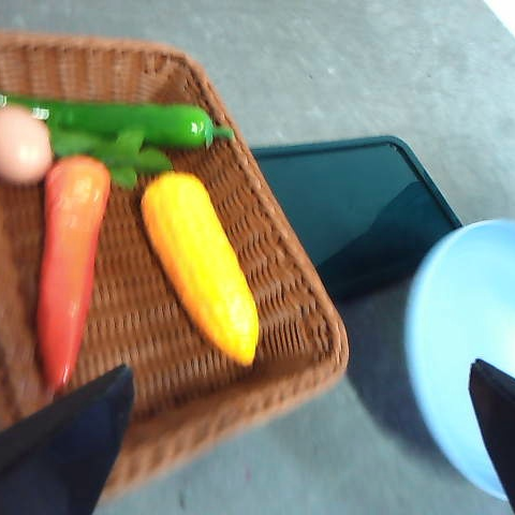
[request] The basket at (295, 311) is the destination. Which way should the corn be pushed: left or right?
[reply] right
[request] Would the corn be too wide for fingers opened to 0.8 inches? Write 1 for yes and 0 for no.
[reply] 1
